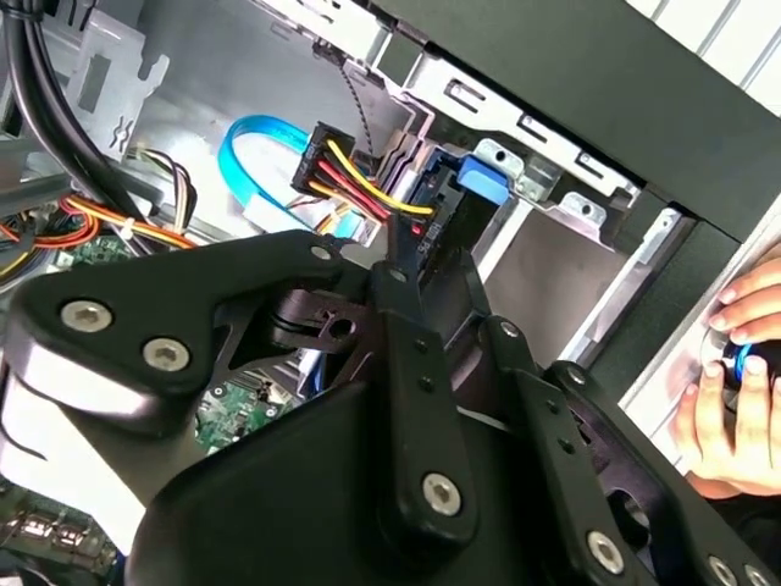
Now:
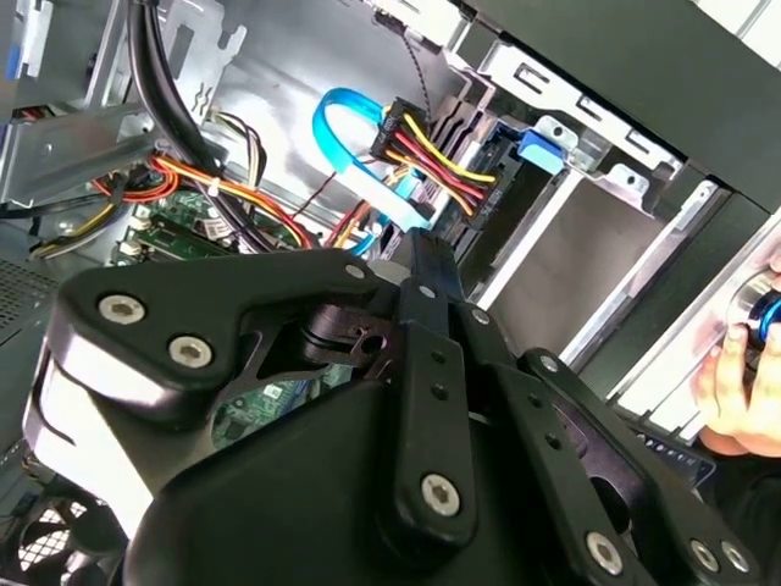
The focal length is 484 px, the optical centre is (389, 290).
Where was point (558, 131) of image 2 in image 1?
[500, 155]
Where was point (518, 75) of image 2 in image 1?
[448, 91]
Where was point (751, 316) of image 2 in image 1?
[725, 355]
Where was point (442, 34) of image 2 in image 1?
[361, 48]
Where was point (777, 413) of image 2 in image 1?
[764, 455]
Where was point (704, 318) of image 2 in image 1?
[678, 357]
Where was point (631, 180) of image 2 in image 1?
[586, 209]
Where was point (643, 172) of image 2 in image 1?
[599, 200]
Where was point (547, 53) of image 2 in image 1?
[480, 66]
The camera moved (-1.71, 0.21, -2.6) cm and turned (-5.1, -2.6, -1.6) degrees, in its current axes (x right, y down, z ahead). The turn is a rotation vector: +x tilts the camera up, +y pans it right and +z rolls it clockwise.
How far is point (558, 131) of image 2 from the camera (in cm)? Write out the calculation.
Same point in image 1: (500, 155)
Lens distortion: small
Without the rotation = (500, 155) rotated by (5.1, 2.6, 1.6) degrees = (532, 109)
Parallax in x = 532 − 558 = -26 px
Pixels from centre = 532 − 389 = 143 px
Depth = (focal length × move right − pixels from centre × move ahead) / parallax = (484 × (-1.71) − 143 × (-2.6)) / (-26) = (-827.64 − (-371.8)) / (-26) = -455.84 / (-26) = 17.5 cm
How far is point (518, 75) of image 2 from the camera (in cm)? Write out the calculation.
Same point in image 1: (448, 91)
Lens distortion: small
Without the rotation = (448, 91) rotated by (5.1, 2.6, 1.6) degrees = (480, 39)
Parallax in x = 480 − 518 = -38 px
Pixels from centre = 480 − 389 = 91 px
Depth = (focal length × move right − pixels from centre × move ahead) / parallax = (484 × (-1.71) − 91 × (-2.6)) / (-38) = (-827.64 − (-236.6)) / (-38) = -591.04 / (-38) = 15.6 cm
